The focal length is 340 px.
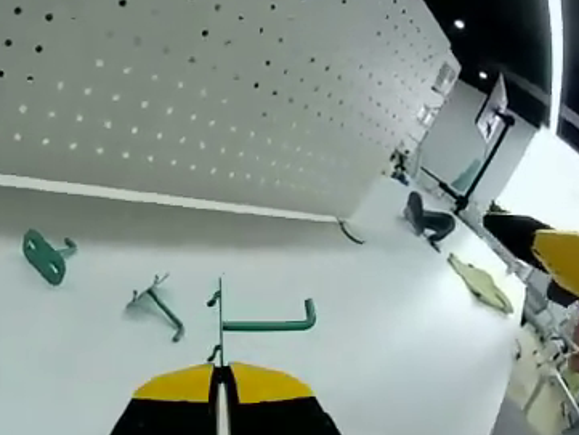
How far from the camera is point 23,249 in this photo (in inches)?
7.16

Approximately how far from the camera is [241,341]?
25.0cm

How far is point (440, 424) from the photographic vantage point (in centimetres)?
28.4

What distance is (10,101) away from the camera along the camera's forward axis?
0.605ft

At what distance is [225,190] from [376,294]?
245 mm

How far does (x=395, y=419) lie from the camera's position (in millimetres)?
261

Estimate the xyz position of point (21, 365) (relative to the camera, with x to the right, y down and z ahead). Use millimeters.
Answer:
(-140, 85, 129)

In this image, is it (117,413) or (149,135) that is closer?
(117,413)

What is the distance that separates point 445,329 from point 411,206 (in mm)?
451

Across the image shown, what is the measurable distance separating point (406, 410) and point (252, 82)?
0.355m

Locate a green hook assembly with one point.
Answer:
(268, 325)

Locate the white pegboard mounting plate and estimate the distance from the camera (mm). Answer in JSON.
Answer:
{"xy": [130, 21], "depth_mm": 209}

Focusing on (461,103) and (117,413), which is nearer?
(117,413)

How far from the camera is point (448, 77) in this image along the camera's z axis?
4323 mm

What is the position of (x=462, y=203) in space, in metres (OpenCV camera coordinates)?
(1.146, -0.081, 2.016)

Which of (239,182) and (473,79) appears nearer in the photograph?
(239,182)

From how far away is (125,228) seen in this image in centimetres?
27.8

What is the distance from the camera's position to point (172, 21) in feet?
0.753

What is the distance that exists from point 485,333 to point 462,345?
15.9 cm
